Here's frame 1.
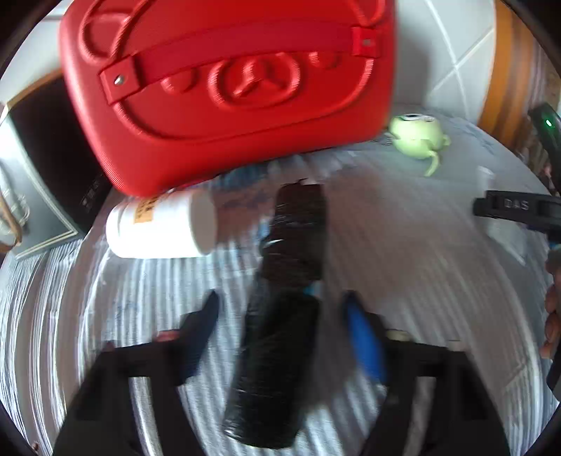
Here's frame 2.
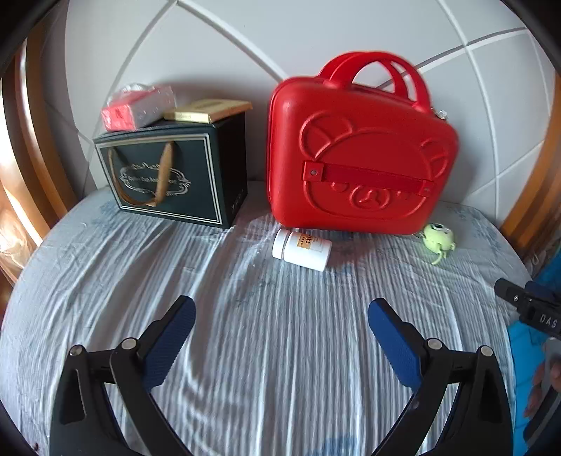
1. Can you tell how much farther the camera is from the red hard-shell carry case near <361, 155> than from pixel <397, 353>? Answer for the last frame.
approx. 17.3 cm
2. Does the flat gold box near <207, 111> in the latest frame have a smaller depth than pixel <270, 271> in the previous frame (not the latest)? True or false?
false
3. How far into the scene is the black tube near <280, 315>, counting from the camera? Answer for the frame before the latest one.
approx. 9.2 cm
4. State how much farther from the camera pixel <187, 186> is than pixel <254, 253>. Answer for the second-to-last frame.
approx. 3.9 cm
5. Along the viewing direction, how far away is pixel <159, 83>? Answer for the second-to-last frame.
approx. 9.8 cm
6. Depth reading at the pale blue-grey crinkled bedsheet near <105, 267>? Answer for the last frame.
approx. 28.8 cm
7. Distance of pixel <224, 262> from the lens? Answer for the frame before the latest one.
approx. 14.5 cm
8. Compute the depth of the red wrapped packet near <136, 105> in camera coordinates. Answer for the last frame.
approx. 21.3 cm
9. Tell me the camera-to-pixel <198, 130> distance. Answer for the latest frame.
approx. 24.0 cm
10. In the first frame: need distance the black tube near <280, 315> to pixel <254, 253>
approx. 6.4 cm
